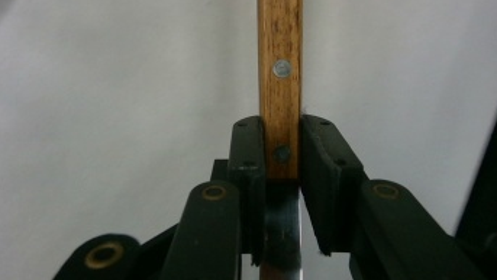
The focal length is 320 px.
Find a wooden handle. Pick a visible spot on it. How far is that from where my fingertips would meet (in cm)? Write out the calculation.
Where the fingertips would meet: at (281, 141), depth ≈ 11.4 cm
Wooden handle: at (273, 55), depth ≈ 8.7 cm
Ahead = object depth − fingertip depth = 8.7 − 11.4 = -2.7 cm
Right of the fingertips ≈ -0.5 cm
Down from the fingertips ≈ -2.5 cm
Straight-line distance = √(ahead² + right² + down²) = √((-2.7)² + (-0.5)² + (-2.5)²) = 3.7 cm
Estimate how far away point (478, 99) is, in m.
0.148
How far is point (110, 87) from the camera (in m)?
0.134
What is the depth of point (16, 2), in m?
0.136
